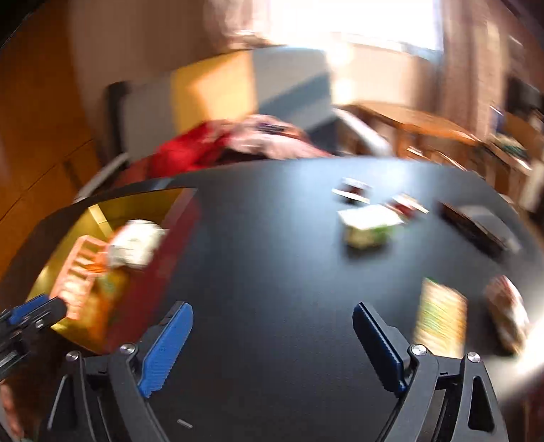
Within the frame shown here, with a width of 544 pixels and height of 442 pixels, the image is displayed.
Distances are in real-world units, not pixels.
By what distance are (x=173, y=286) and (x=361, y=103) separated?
48.76 inches

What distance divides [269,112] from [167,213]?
0.735 meters

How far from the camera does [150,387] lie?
5.2 centimetres

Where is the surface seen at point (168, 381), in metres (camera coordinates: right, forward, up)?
(-0.103, 0.153, -0.154)

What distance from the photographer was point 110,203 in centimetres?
36.1

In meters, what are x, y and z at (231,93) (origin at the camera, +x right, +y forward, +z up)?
(-0.182, 0.866, 0.583)

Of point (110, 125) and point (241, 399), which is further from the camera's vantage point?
point (110, 125)

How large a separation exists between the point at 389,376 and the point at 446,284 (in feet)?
0.729

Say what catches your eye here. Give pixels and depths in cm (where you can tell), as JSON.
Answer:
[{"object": "small pale box", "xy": [369, 227], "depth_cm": 25.5}, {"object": "reddish packet", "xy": [508, 316]}, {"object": "green-yellow packet", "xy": [440, 316], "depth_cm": 16.9}]

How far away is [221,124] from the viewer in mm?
876

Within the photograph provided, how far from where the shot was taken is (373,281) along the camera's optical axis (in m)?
0.223

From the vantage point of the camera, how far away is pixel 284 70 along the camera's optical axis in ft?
2.676

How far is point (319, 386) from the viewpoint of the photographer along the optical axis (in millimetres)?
144

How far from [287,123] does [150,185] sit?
0.612 metres

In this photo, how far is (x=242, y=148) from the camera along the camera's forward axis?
24.73 inches

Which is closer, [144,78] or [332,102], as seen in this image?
[332,102]

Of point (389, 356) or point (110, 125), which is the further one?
point (110, 125)

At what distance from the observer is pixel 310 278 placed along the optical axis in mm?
239
